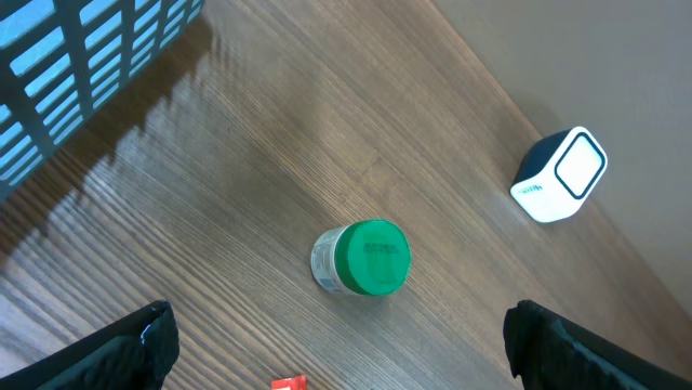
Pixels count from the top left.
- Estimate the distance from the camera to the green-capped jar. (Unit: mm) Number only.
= 296
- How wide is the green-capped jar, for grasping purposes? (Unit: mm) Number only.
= 61
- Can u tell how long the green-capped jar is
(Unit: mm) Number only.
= 97
